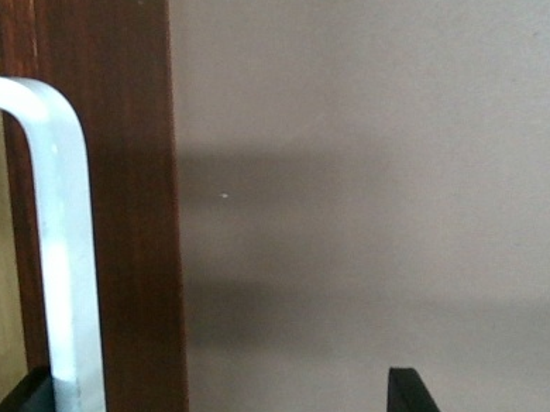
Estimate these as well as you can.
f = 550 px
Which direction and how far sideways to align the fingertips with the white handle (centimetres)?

3.9 cm left.

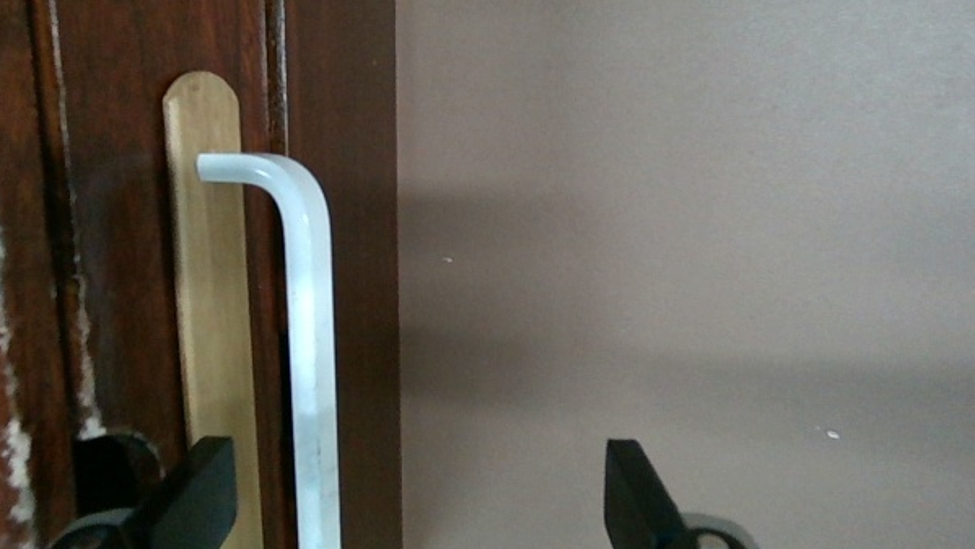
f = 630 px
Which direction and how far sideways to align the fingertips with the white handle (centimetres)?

3.0 cm left.

